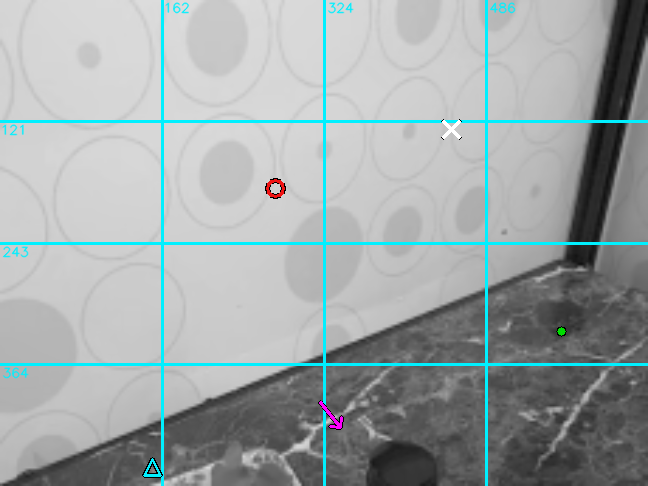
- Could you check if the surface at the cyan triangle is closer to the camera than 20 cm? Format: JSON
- {"result": false}
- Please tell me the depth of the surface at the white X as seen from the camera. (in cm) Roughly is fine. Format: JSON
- {"result_cm": 70}
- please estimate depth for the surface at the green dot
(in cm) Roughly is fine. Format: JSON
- {"result_cm": 68}
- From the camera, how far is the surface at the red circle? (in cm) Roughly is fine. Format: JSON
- {"result_cm": 58}
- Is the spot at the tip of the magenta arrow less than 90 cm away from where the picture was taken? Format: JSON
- {"result": true}
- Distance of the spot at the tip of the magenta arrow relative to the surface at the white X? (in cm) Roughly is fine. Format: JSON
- {"result_cm": 35}
